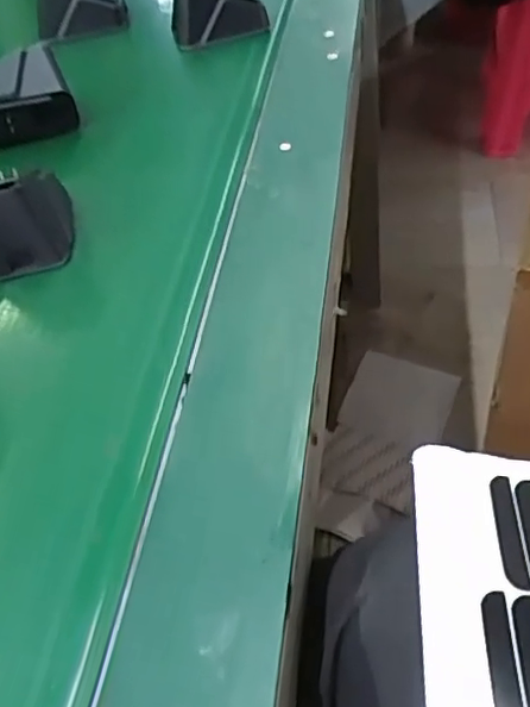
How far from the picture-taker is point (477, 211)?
1453mm

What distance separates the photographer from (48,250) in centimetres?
34.9

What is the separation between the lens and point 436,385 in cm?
114.6

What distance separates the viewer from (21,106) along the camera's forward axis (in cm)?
42.5

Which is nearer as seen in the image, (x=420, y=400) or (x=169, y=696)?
(x=169, y=696)

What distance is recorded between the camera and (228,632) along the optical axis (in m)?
0.21

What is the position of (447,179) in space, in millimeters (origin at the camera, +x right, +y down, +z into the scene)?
(441, -420, 1637)

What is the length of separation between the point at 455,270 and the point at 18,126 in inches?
45.59

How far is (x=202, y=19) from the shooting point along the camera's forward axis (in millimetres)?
511

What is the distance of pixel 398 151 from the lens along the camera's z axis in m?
1.58

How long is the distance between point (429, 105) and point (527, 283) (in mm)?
1348

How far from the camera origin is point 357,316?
1.18 meters

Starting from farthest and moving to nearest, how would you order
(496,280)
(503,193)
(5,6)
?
1. (503,193)
2. (496,280)
3. (5,6)

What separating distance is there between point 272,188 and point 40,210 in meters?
0.12

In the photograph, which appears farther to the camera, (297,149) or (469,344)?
(469,344)

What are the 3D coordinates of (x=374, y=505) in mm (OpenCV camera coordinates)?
(162, 222, 1002)

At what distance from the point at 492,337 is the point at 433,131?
77.8 centimetres

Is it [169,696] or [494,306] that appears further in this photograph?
[494,306]

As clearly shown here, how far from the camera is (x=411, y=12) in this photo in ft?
2.79

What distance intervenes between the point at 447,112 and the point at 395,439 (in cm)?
101.4

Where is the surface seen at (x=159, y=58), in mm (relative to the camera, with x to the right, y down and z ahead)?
(-77, -217, 512)

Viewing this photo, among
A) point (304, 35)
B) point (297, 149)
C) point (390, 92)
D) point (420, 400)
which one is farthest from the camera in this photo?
point (390, 92)

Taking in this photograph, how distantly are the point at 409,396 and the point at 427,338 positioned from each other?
0.13 metres
